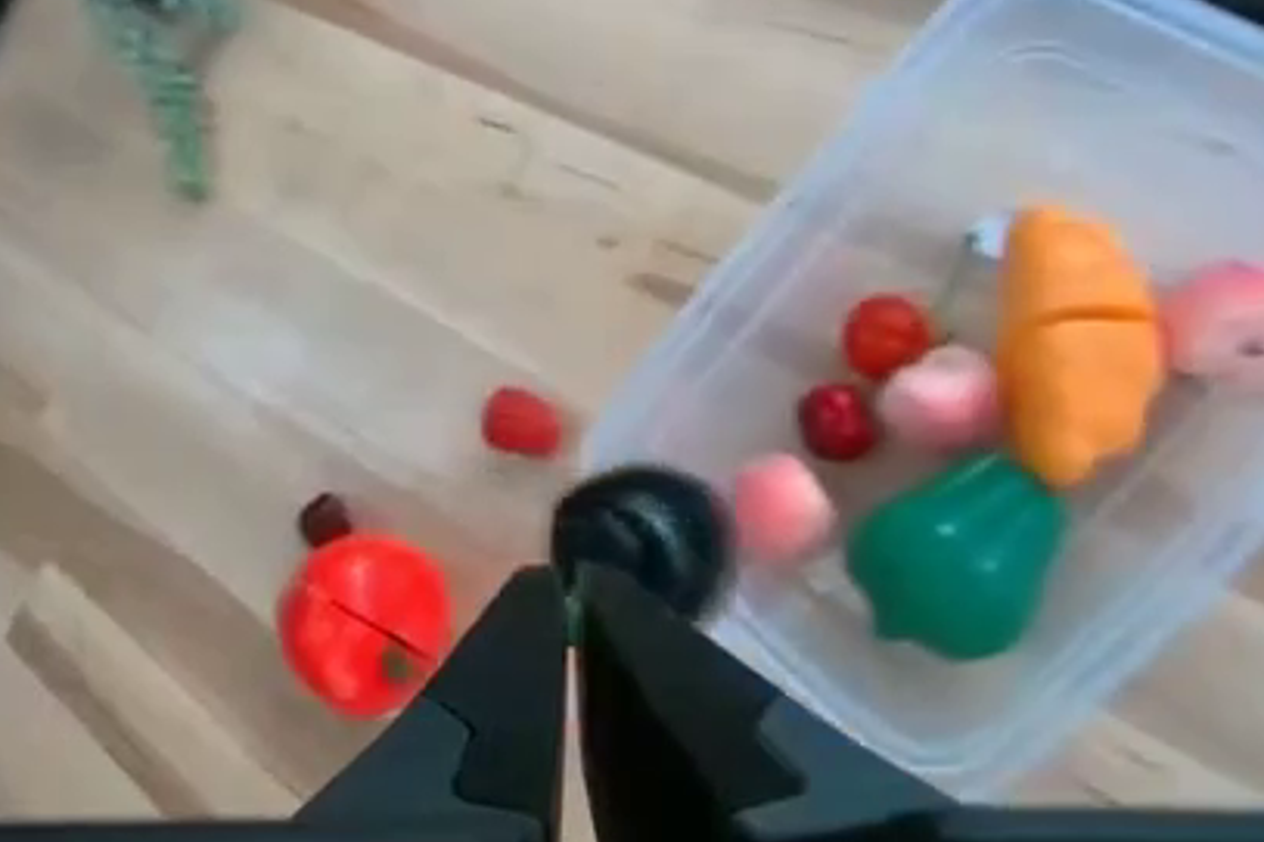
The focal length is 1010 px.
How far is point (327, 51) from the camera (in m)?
0.437
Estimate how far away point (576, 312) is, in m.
0.363
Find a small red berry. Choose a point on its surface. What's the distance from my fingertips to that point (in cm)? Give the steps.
Where the fingertips would meet: pixel (581, 609), depth ≈ 10.9 cm
Small red berry: pixel (520, 421), depth ≈ 34.4 cm
Forward = object depth − fingertip depth = 34.4 − 10.9 = 23.5 cm
Right of the fingertips ≈ 0.2 cm
Down from the fingertips ≈ -2.4 cm
Straight-line distance = √(forward² + right² + down²) = √(23.5² + 0.2² + (-2.4)²) = 23.6 cm
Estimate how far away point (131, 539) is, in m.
0.434
